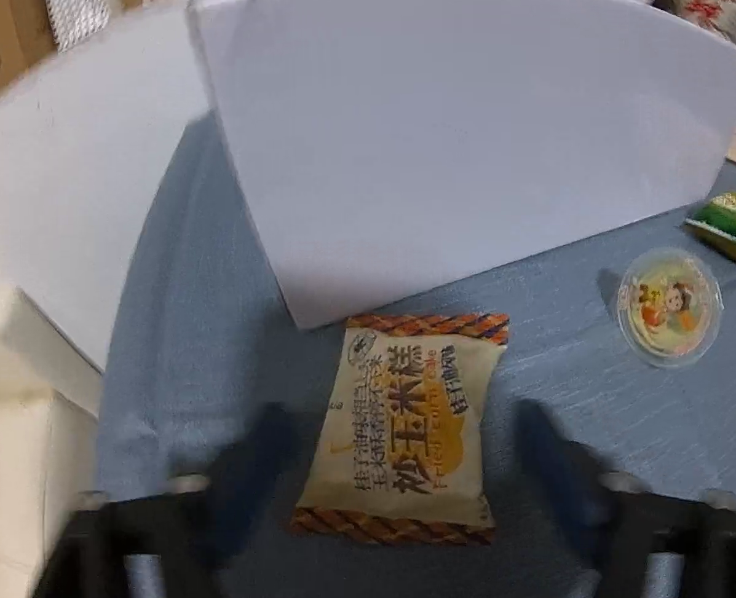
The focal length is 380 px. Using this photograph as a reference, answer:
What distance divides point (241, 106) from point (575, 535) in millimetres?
122

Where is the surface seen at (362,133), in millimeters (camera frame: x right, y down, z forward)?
(-2, -42, 89)

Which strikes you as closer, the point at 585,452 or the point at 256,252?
the point at 585,452

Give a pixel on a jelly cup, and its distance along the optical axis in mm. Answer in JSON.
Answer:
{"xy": [669, 306], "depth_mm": 110}

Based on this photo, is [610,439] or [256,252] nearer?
[610,439]

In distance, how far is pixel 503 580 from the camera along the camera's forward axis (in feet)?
0.28

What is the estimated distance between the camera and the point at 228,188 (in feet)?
0.70

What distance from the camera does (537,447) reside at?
0.09m

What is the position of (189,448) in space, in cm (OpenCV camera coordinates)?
(-6.6, 5.3, 11.9)

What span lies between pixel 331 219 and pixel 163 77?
305mm

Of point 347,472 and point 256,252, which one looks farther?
point 256,252

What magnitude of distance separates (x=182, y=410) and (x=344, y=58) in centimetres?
12.9

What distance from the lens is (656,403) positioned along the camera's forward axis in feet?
0.36

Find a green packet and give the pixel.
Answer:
(733, 228)

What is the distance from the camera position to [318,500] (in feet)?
0.31

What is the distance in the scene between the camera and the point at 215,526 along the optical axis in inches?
2.77

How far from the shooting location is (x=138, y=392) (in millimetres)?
135

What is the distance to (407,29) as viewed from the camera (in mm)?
69

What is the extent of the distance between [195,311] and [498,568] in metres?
0.15

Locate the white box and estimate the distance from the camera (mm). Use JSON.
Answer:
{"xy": [462, 127], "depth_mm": 96}
